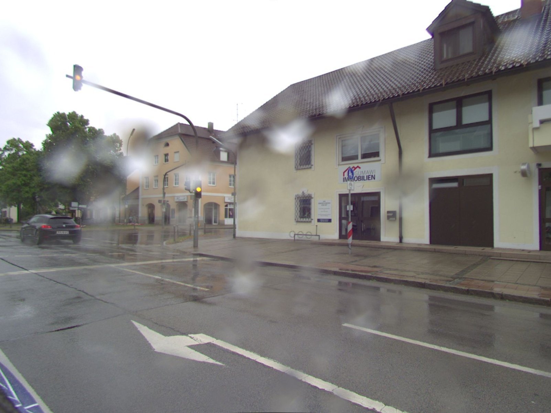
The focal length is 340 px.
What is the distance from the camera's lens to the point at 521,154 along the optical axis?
37.9 ft

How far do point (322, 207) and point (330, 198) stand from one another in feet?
2.03

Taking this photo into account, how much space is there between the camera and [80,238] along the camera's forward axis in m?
15.8

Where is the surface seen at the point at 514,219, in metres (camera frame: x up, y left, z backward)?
(-0.44, -8.11, -11.65)

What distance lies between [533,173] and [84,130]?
44.8 m

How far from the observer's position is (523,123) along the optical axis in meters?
11.5

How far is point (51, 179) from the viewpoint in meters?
38.1

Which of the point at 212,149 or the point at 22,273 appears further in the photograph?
the point at 212,149

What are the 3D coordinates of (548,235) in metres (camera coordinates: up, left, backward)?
(-0.91, -8.74, -11.01)

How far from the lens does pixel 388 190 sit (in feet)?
48.3

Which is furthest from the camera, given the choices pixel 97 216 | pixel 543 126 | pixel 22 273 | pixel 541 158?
pixel 97 216

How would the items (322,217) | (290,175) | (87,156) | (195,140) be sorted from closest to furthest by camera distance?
1. (322,217)
2. (290,175)
3. (87,156)
4. (195,140)

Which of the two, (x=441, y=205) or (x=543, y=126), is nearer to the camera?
(x=543, y=126)

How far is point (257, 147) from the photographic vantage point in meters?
20.3

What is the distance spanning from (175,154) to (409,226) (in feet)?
119

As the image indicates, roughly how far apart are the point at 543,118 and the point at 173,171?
40400 mm

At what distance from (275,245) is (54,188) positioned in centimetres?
3473

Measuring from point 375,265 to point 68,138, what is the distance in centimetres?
4051

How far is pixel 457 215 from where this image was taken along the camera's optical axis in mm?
12943

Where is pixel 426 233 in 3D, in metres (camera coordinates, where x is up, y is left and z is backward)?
(-1.06, -5.99, -13.66)

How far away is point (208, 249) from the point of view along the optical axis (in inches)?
603

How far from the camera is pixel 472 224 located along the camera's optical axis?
12.5 metres

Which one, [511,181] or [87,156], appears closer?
[511,181]
